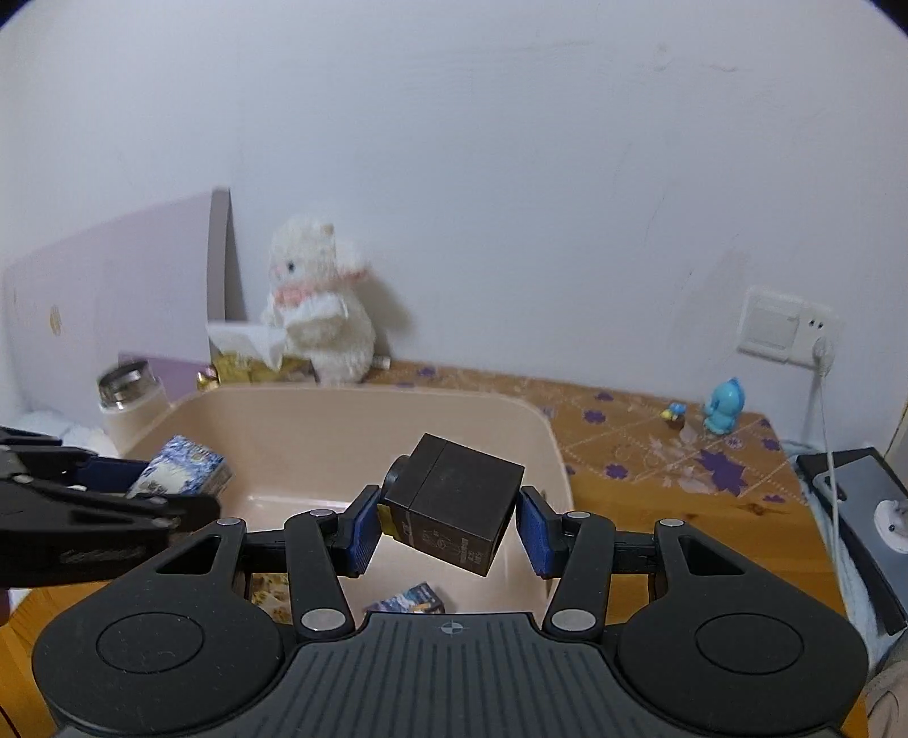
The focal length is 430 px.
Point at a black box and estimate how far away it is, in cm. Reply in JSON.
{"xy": [454, 506], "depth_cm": 11.5}
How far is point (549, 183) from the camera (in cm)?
44.1
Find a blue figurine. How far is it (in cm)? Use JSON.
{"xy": [724, 409], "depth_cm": 42.7}
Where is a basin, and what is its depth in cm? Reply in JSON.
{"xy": [351, 397], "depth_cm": 31.0}
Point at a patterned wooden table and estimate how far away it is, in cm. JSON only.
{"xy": [653, 443], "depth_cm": 43.3}
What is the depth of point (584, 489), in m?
0.377
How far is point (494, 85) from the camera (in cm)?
39.6
